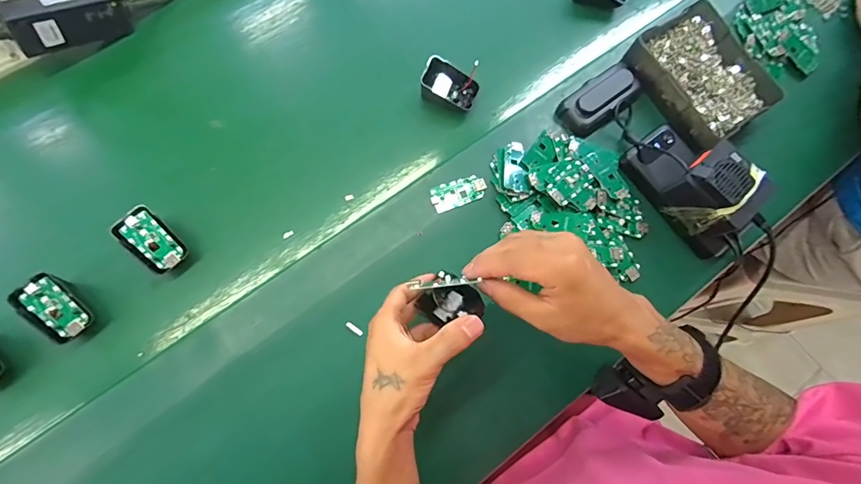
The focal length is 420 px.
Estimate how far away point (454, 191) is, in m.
0.49
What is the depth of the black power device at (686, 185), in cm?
46.4
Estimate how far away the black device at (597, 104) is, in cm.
51.7
